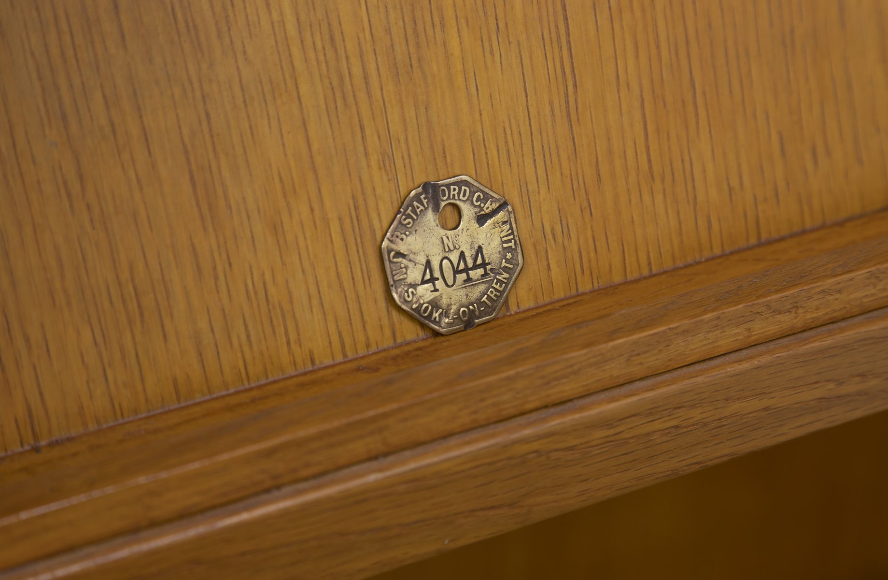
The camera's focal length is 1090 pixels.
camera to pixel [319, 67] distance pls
about 25.2 cm

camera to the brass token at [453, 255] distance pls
about 26.3 cm

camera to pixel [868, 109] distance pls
about 29.9 cm

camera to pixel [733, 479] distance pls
about 33.8 cm

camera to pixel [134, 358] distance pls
about 24.8 cm

